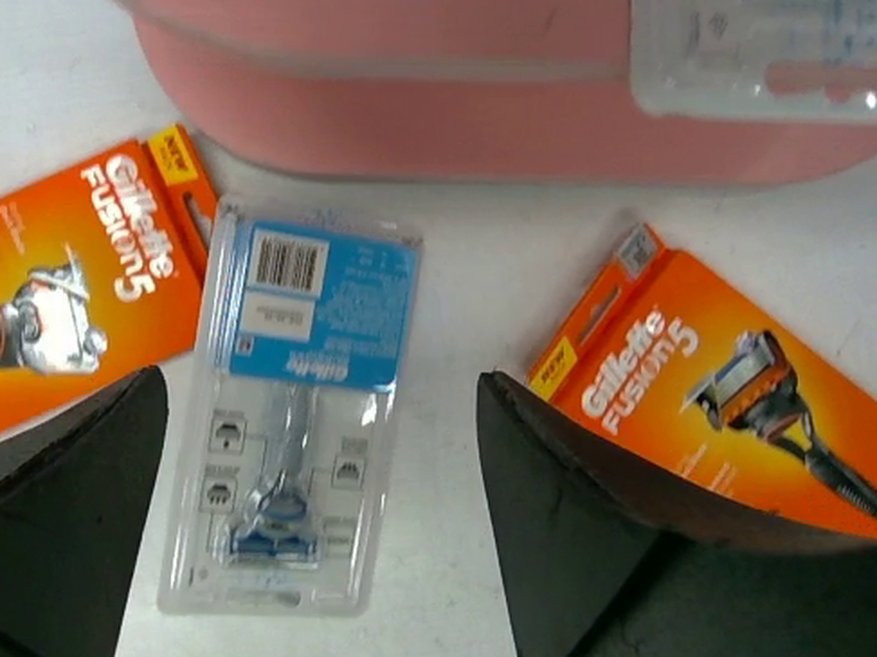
Out of reach or not: with a 30 centimeters straight-line reach from the fingertips, is the orange pack at (36, 297) out of reach? Return JSON. Answer: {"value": false}
When the blister pack at (285, 456) is moved to the orange pack at (36, 297), does it go right or left in the photo? Return JSON. Answer: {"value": "left"}
In the camera image, is the orange pack at (36, 297) up or down from the blister pack at (285, 456)? Return JSON. Answer: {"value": "up"}
